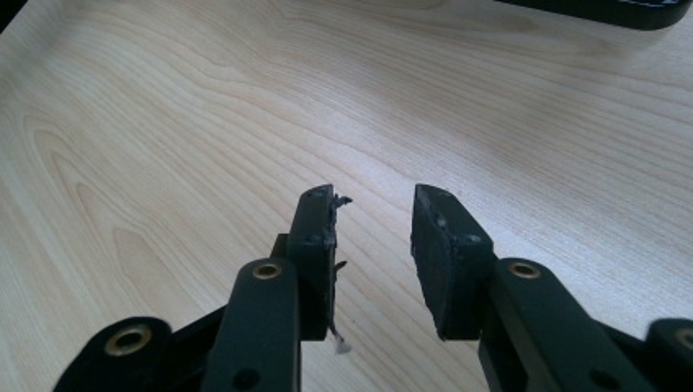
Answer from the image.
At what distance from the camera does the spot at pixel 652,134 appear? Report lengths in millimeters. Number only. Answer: 141
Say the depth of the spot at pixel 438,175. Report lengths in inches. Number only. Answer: 6.5
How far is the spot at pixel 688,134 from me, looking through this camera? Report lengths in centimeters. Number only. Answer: 13.7
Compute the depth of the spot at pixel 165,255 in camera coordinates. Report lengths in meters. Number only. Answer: 0.207
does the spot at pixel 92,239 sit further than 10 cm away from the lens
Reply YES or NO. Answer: YES
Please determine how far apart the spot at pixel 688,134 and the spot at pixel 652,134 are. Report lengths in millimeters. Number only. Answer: 11
